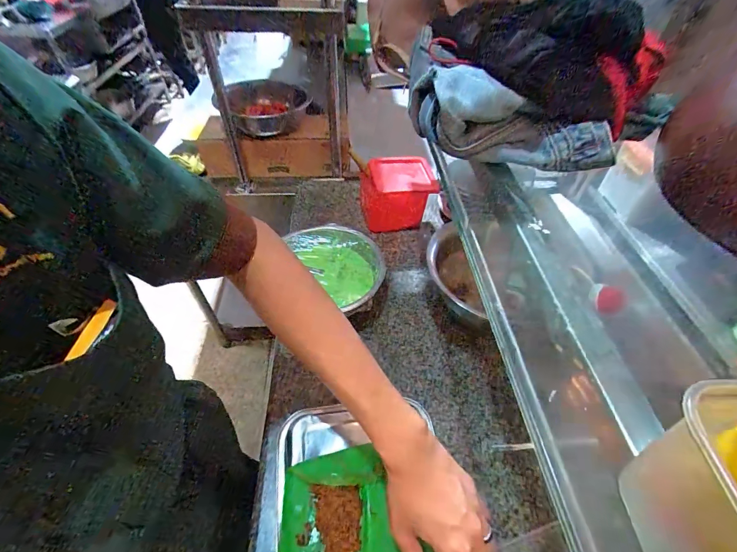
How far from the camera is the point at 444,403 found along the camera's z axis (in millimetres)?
499

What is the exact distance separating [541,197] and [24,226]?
0.43 metres

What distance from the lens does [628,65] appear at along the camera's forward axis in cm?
32.7

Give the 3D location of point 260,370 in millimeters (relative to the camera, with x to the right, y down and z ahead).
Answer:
(-468, 412, 1499)

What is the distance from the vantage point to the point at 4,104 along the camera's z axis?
0.17 metres

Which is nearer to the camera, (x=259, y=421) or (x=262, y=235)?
(x=262, y=235)

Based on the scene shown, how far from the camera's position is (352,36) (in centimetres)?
168.9

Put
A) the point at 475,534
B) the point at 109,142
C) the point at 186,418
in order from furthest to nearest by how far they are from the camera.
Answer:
the point at 186,418
the point at 475,534
the point at 109,142

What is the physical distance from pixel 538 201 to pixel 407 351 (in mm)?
295

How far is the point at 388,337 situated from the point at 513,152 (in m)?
0.34

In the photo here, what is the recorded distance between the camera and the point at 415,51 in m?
0.43

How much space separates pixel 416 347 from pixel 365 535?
0.885 ft

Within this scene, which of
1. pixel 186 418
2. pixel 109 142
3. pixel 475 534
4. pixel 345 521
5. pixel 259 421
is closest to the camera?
pixel 109 142

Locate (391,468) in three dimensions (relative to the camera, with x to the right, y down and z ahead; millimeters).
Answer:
(20, 175, 312)

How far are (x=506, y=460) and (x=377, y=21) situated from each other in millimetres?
679

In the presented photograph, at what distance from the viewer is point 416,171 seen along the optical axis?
0.72m

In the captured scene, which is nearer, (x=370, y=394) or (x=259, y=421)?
(x=370, y=394)

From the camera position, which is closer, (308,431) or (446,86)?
(446,86)

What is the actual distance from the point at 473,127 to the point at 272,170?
2.324 feet

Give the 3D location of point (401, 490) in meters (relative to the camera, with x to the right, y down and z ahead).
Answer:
(0.030, 0.191, 0.308)

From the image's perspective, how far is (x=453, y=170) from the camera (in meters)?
0.38

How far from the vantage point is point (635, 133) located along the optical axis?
1.253 ft

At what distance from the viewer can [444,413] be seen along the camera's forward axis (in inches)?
19.19
